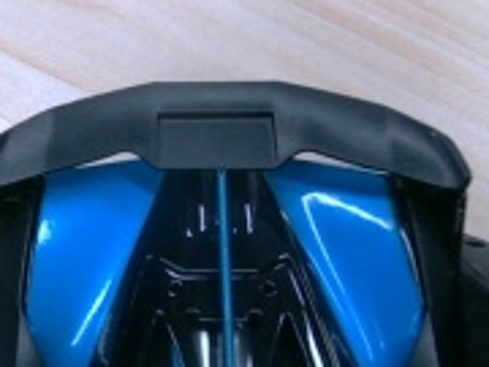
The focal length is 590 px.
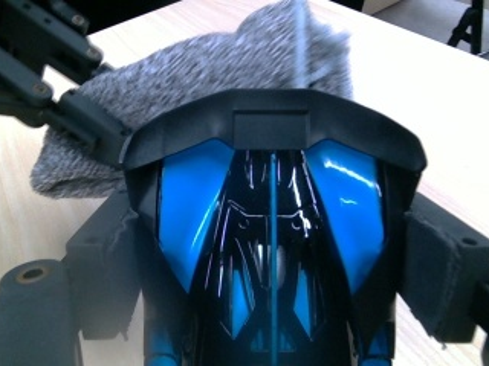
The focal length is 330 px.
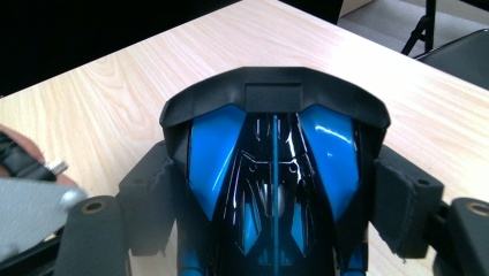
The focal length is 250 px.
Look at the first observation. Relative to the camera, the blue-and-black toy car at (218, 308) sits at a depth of 2.8 inches.
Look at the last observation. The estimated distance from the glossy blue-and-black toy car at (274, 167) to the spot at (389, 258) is 7.0 inches.
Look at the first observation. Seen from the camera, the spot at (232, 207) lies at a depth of 3.0 inches.
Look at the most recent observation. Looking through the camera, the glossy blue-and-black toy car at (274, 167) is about 3.0 inches away.
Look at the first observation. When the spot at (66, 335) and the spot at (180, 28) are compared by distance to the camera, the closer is the spot at (66, 335).
